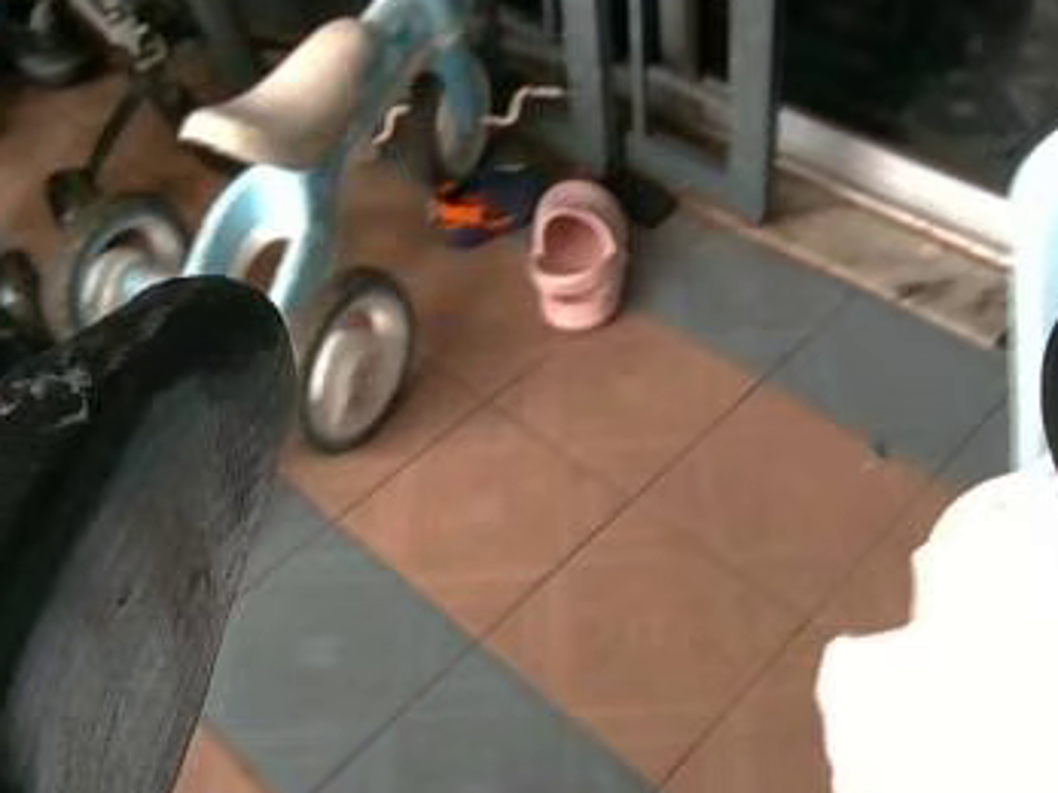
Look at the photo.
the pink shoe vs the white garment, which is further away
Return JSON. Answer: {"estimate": "pink shoe"}
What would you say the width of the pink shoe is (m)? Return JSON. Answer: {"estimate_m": 0.098}
